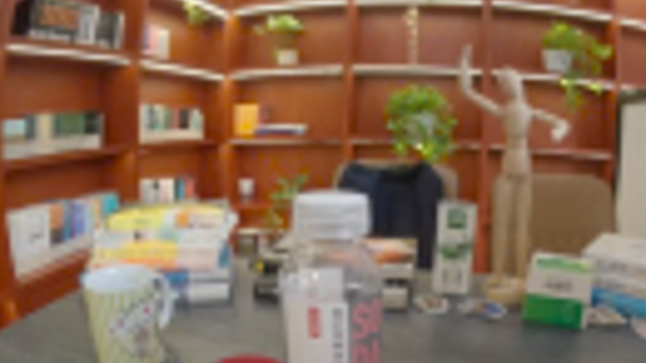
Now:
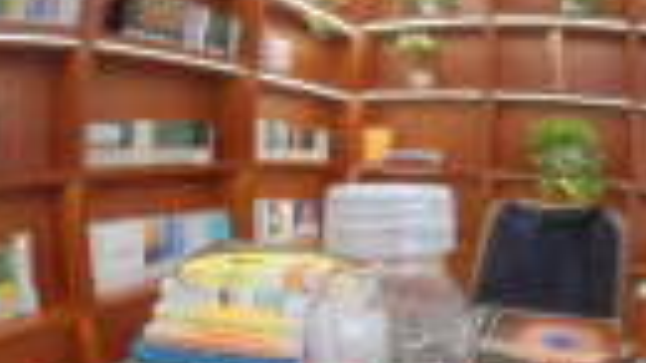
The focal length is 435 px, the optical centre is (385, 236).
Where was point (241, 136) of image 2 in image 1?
[126, 121]
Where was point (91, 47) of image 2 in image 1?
[4, 50]
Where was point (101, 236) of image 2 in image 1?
[17, 222]
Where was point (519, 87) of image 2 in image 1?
[376, 61]
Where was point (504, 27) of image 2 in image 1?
[365, 7]
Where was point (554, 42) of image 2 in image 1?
[410, 18]
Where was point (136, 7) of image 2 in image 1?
[39, 10]
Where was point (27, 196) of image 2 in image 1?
out of view
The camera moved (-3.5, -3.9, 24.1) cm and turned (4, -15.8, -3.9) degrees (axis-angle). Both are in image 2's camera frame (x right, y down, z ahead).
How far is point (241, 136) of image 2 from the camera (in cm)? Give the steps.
Same point in image 1: (126, 121)
Lens distortion: too large to triangulate
Estimated depth ~ 178.5 cm
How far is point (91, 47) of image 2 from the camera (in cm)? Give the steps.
Same point in image 1: (4, 50)
Lens distortion: too large to triangulate
Estimated depth ~ 103.4 cm
